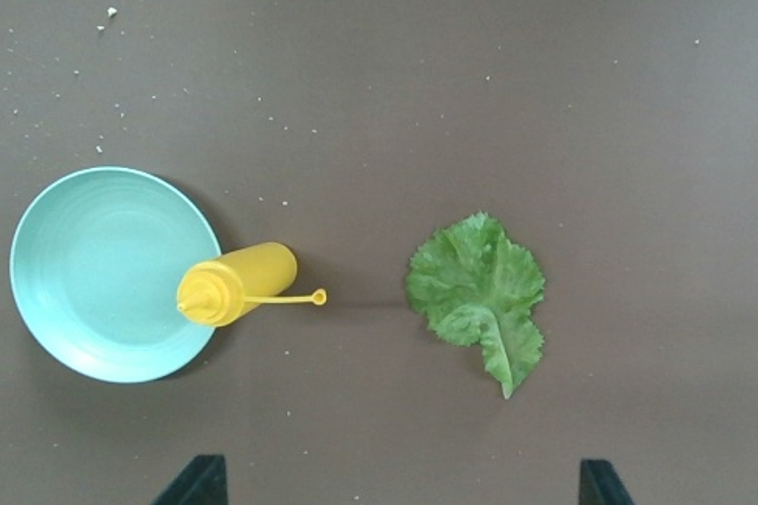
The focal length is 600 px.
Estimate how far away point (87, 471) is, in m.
0.593
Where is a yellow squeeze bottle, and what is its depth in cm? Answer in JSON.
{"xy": [235, 283], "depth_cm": 41.3}
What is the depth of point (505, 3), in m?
0.525
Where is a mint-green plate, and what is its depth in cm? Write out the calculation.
Location: (95, 268)
Endpoints: (104, 382), (121, 168)
Apparent size = sqrt((121 - 104)^2 + (382 - 168)^2) = 215 px
True size: about 19.9 cm
Depth = focal length * true size / apparent size = 600 * 19.9 / 215 = 55.5 cm
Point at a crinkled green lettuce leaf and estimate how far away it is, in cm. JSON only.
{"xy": [480, 294], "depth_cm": 55.0}
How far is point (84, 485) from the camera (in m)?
0.595
